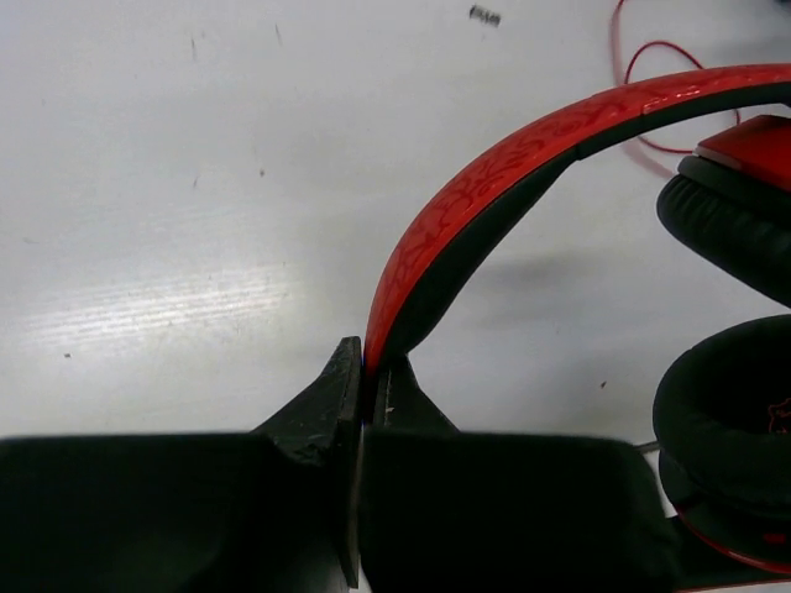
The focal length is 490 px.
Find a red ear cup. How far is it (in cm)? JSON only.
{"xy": [723, 395], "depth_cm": 16.2}
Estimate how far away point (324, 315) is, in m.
0.365
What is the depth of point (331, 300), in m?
0.367
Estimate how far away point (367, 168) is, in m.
0.379
